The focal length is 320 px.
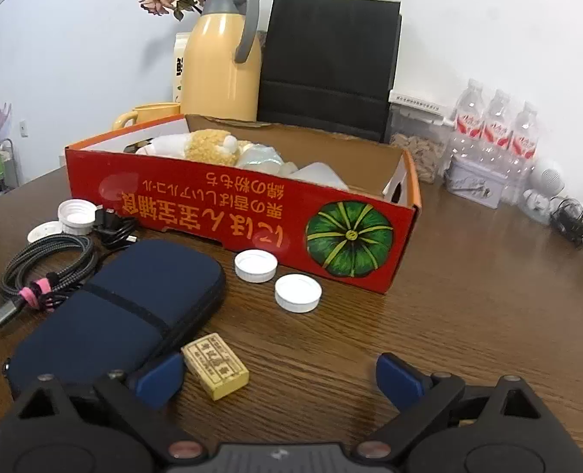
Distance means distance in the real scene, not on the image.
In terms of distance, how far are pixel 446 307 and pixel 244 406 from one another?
0.561 feet

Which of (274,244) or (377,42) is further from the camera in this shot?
(377,42)

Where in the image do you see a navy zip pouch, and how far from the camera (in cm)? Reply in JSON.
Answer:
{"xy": [121, 314], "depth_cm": 13.5}

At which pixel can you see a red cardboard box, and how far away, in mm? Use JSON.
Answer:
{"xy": [237, 210], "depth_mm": 229}

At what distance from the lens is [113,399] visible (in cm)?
6.5

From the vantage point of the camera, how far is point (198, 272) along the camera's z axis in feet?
0.576

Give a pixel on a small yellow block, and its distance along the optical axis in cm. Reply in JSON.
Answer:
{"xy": [216, 365], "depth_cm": 14.0}

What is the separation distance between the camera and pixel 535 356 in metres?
0.183

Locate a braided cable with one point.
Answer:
(48, 266)

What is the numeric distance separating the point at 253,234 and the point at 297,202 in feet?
0.148

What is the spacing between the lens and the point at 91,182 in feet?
0.861

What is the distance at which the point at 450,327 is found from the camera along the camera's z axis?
0.667 ft

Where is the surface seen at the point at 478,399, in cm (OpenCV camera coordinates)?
(5.6, 4.5, 7.3)

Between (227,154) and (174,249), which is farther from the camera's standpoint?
(227,154)

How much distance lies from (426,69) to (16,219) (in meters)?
0.736

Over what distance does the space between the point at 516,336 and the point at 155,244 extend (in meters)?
0.275

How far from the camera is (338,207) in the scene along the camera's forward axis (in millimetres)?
205

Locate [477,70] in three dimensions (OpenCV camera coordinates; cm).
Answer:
(38.1, -35.9, 51.6)

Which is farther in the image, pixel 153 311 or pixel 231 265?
pixel 231 265

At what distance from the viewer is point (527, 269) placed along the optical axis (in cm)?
31.2

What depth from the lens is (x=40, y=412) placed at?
59 mm

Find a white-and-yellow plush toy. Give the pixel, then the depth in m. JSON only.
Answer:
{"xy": [211, 141], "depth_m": 0.298}
